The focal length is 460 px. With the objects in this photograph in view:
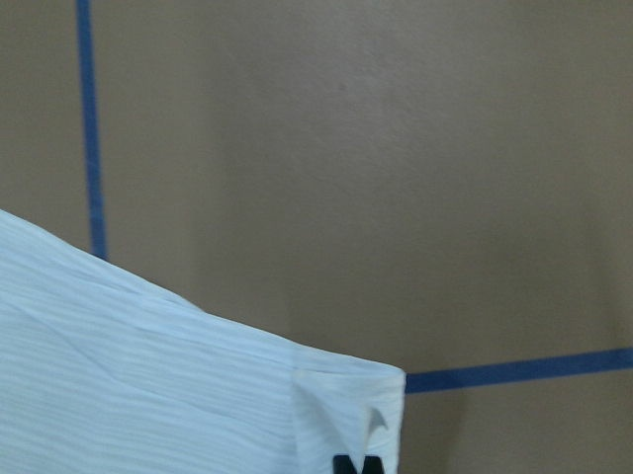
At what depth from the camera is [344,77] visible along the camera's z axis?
260mm

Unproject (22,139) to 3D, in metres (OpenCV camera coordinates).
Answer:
(-0.183, -0.059, 0.282)

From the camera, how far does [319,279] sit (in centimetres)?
24.8

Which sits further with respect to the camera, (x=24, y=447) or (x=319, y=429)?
(x=24, y=447)

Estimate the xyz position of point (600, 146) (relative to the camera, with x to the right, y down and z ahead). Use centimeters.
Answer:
(14.8, -4.6, 23.8)

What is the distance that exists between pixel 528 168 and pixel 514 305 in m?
0.073

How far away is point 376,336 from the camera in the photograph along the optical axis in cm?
24.0

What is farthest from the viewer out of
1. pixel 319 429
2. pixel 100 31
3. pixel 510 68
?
pixel 100 31

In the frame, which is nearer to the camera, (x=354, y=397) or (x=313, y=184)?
(x=354, y=397)

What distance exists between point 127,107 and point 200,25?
6.6cm

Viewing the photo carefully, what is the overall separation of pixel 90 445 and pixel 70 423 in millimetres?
17

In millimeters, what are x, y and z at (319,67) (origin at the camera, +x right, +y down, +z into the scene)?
(1, -97, 263)

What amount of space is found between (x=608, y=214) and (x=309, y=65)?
0.589 ft

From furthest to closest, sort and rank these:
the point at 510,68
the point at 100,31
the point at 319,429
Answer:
the point at 100,31
the point at 510,68
the point at 319,429

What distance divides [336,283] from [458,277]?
0.064 metres

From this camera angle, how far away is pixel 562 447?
223mm

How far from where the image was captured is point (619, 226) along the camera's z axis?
9.13 inches

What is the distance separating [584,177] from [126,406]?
0.272m

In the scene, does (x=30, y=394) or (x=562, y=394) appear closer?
(x=562, y=394)

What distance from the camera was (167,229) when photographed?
0.262 m

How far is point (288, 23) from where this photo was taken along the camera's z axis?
26.8 centimetres

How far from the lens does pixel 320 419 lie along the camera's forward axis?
225mm

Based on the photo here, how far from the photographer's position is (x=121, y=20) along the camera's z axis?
28.3cm
